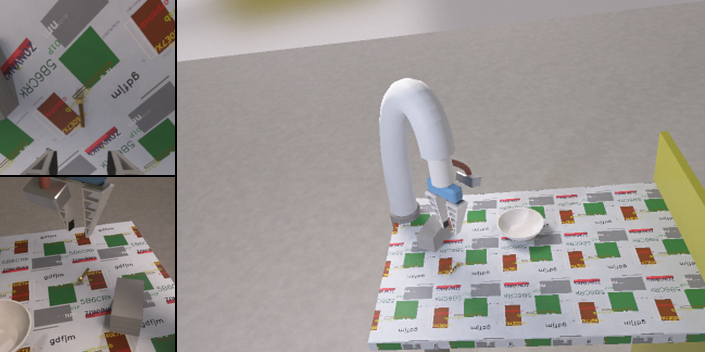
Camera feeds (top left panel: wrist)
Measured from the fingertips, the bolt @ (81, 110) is 4.4 inches away.
